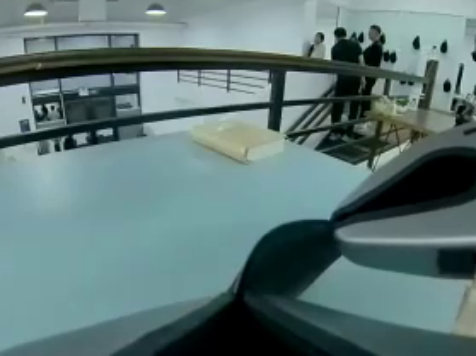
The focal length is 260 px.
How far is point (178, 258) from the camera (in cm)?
29.8
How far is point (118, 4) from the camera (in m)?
5.302
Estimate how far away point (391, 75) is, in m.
1.883
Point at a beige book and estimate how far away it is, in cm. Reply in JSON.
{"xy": [244, 142], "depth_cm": 60.9}
